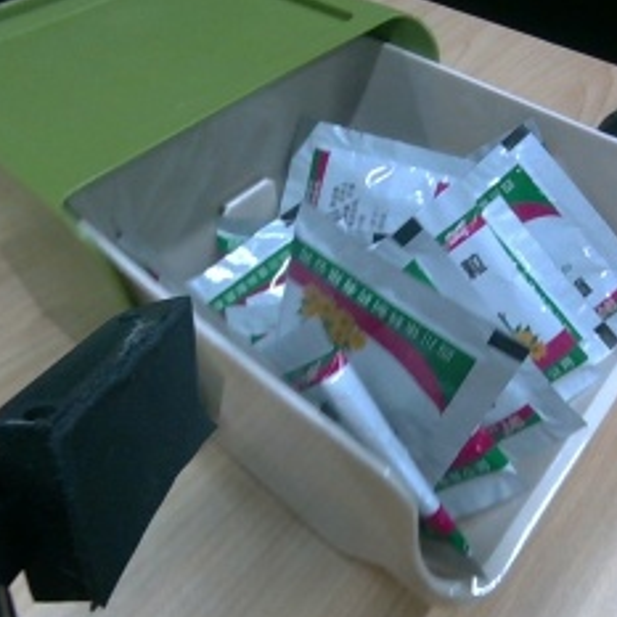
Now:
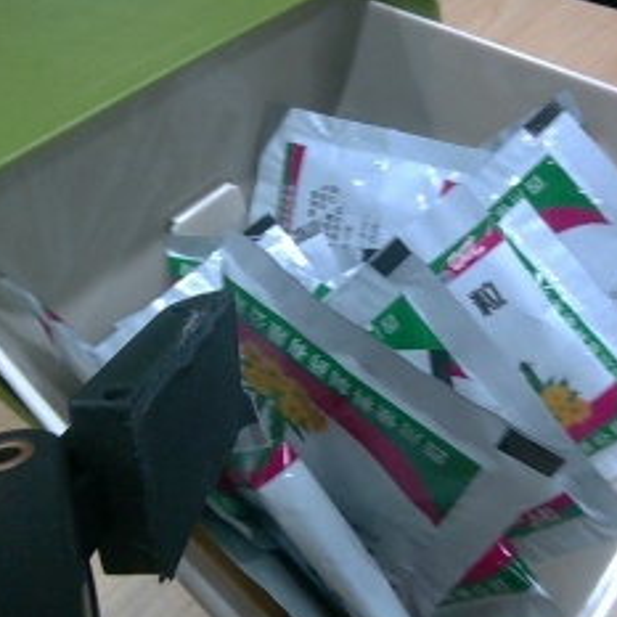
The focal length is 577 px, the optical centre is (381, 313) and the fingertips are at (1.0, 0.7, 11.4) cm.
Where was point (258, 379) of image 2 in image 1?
[313, 314]
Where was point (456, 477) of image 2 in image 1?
[458, 371]
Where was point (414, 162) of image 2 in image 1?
[415, 167]
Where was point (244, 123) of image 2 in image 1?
[278, 132]
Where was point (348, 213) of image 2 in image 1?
[362, 205]
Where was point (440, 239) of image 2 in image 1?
[441, 221]
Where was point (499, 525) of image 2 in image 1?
[483, 409]
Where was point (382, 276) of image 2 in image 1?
[400, 246]
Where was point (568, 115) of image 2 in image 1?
[532, 135]
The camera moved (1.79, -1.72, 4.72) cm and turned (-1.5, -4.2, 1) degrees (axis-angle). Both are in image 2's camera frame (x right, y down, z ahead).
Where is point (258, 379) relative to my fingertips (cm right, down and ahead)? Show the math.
In image 1: (313, 314)
Lens distortion: small
With the camera's turn undone = (313, 314) rotated by (1.5, 4.2, -1) degrees = (355, 300)
Parallax in x = 355 - 258 = 97 px
Pixels from centre = 355 - 381 = -26 px
Depth = (focal length * move right - pixels from centre * move ahead) / parallax = (577 * 1.79 - (-26) * 4.72) / 97 = (1032.83 - (-122.72)) / 97 = 1155.55 / 97 = 11.9 cm
Right of the camera = (x - centre x) * depth / focal length = (258 - 381) * 11.9 / 577 = -2.5 cm
Down from the camera = (y - centre y) * depth / focal length = (379 - 313) * 11.9 / 577 = 1.4 cm
From the fingertips = (right, down, depth) - fingertips = (-2.5, 1.4, 11.9) - (1.0, 0.7, 11.4) = (-3.5, 0.7, 0.5) cm
Would the fingertips close on that exact spot? maybe
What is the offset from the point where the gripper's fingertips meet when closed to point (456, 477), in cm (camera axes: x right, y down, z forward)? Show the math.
In image 1: (458, 371)
Lens distortion: small
With the camera's turn undone = (458, 371) rotated by (1.5, 4.2, -1) degrees = (502, 355)
Parallax in y = 355 - 477 = -122 px
Pixels from centre = 355 - 313 = 42 px
Depth = (focal length * move down - pixels from centre * move ahead) / parallax = (577 * (-1.72) - 42 * 4.72) / (-122) = (-992.44 - 198.24) / (-122) = -1190.68 / (-122) = 9.8 cm
Right of the camera = (x - centre x) * depth / focal length = (456 - 381) * 9.8 / 577 = 1.3 cm
Down from the camera = (y - centre y) * depth / focal length = (477 - 313) * 9.8 / 577 = 2.8 cm
From the fingertips = (right, down, depth) - fingertips = (1.3, 2.8, 9.8) - (1.0, 0.7, 11.4) = (0.3, 2.1, -1.6) cm
Would the fingertips close on that exact spot? maybe
